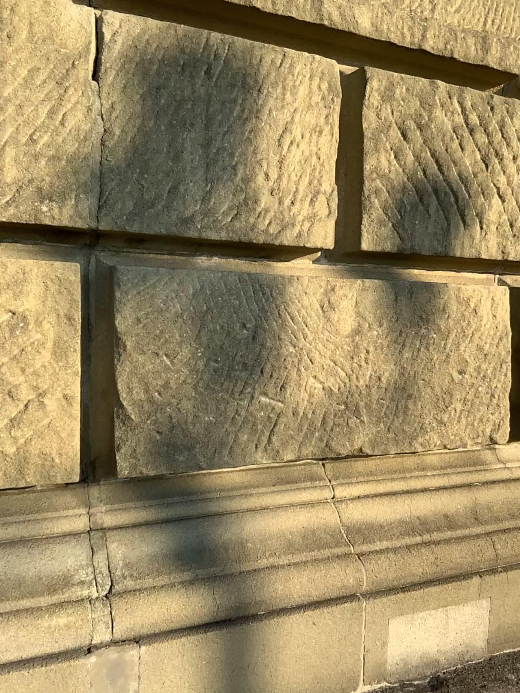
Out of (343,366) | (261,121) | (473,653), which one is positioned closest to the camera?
(261,121)

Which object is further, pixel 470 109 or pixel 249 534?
pixel 470 109

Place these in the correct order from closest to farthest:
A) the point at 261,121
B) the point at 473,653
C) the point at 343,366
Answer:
the point at 261,121 < the point at 343,366 < the point at 473,653

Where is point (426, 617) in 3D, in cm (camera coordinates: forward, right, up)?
(156, 41, -67)

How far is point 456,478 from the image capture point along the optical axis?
5.82ft

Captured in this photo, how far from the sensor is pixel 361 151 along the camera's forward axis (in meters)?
1.53

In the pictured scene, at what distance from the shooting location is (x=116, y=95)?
4.13 feet

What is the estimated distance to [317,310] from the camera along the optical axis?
150 centimetres

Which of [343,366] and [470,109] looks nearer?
[343,366]

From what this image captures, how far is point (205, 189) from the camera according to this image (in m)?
1.35

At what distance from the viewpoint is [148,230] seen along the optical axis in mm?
1301

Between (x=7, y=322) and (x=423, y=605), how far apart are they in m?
1.18

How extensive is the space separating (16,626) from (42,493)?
267 mm

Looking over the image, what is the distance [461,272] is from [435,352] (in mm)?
248

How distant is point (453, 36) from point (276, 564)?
138 cm

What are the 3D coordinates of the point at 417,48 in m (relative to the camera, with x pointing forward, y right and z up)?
(1.59, 0.40, 0.75)

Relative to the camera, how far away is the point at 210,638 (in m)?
1.30

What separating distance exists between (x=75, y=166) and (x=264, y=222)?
0.42m

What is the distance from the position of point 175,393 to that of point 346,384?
0.44m

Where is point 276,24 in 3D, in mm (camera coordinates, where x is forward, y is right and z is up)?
(1463, 37, 750)

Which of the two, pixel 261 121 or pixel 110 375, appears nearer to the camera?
pixel 110 375

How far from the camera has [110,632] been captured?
1212 mm

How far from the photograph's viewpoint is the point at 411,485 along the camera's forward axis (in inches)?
67.1
